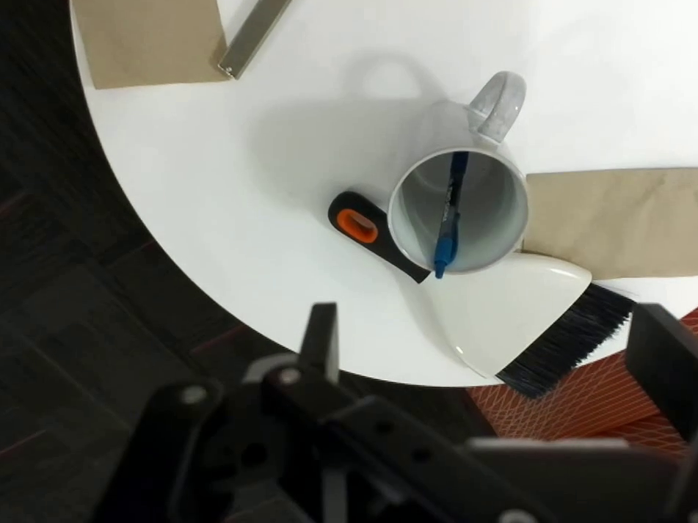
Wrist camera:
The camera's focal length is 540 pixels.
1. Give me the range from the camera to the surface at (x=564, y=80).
Depth: 40.6 cm.
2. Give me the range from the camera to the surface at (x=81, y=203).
Depth: 131.3 cm.
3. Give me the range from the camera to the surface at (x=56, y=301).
Depth: 146.7 cm.
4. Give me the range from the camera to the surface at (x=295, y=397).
Depth: 10.8 cm.
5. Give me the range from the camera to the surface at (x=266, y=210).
Depth: 47.7 cm.
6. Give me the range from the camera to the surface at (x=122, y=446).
Depth: 176.0 cm.
